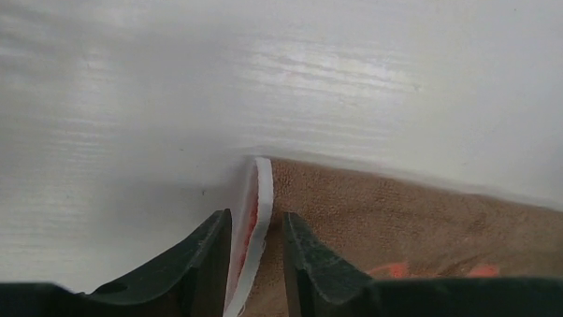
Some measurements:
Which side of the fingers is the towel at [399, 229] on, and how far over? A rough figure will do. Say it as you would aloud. Right: seven centimetres.
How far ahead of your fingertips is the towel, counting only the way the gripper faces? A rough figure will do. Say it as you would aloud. Two centimetres.
